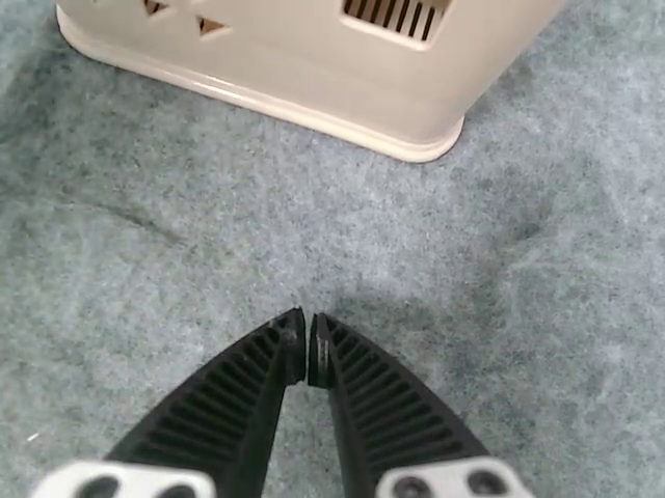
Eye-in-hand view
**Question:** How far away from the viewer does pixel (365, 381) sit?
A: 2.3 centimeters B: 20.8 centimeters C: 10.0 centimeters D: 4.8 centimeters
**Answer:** C

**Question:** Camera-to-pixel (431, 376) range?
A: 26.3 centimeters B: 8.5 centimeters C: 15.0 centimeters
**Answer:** C

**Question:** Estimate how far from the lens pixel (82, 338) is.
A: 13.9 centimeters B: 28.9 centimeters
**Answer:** A

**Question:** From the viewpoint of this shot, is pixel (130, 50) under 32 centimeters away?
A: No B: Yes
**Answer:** B

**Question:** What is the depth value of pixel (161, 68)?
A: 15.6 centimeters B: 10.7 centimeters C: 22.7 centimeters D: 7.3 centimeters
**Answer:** A

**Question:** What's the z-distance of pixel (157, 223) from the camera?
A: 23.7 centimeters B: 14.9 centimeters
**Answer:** B

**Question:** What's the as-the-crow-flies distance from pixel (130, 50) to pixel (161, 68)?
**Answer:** 1.1 centimeters

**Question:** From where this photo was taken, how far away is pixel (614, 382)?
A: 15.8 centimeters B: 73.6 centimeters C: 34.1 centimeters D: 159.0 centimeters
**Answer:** A

